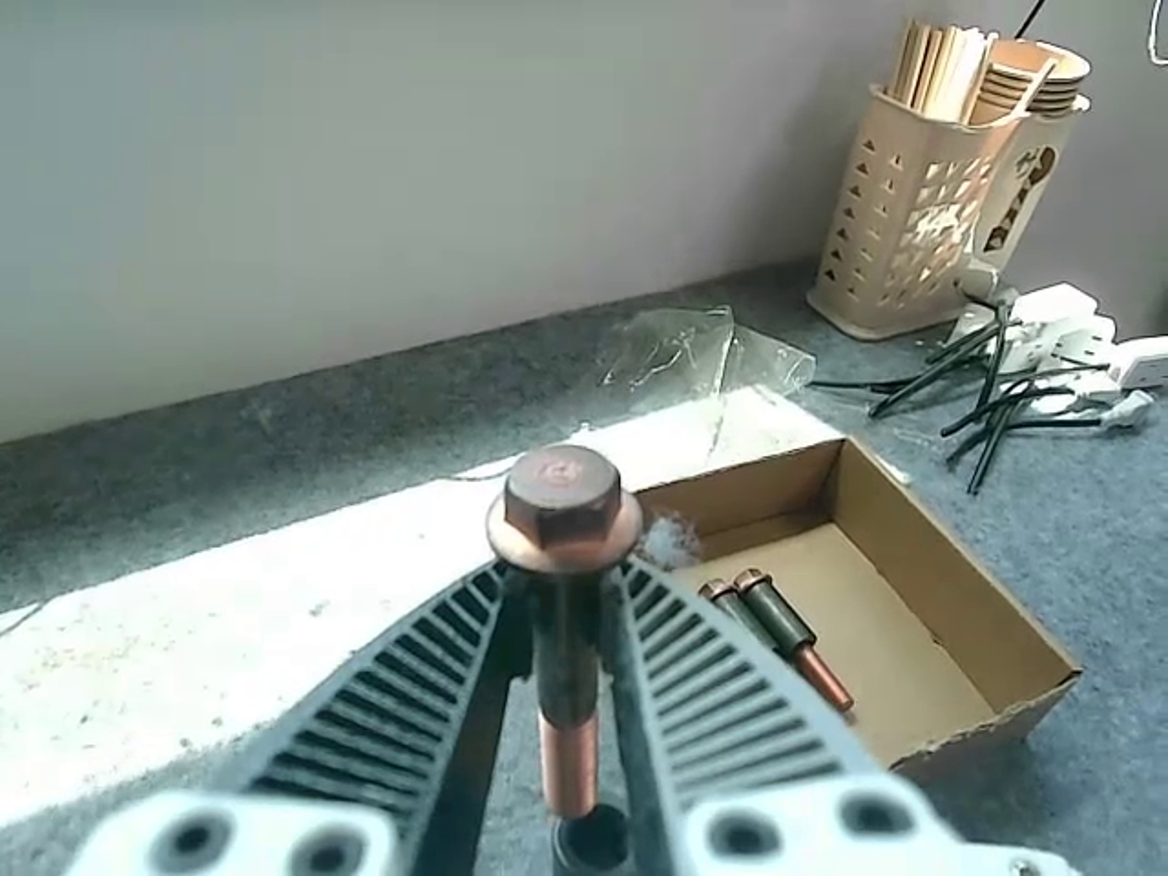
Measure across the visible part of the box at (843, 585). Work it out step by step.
Real size ≈ 16.1 cm
Opposite edges: (727, 469), (997, 739)
Size in the image = √((997 − 727)² + (739 − 469)²) = 382 px
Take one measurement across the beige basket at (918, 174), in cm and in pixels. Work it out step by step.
Real size ≈ 15.3 cm
Opposite edges: (875, 337), (939, 120)
Size in the image = √((939 − 875)² + (337 − 120)²) = 226 px
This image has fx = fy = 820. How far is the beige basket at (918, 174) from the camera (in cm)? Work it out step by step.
Depth = focal length × real size / size in the image = 820 × 15.3 / 226 = 55.5 cm
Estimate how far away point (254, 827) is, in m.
0.074
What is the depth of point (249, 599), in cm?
37.7
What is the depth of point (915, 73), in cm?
54.0
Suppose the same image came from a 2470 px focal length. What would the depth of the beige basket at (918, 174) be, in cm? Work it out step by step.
Depth = focal length × real size / size in the image = 2470 × 15.3 / 226 = 167.2 cm
